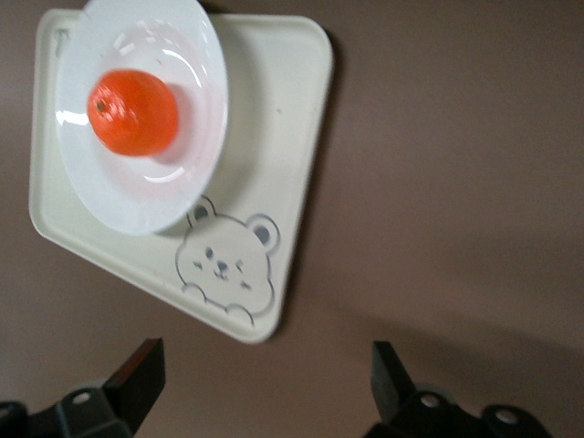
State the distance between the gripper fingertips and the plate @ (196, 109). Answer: It measures 24.5 centimeters.
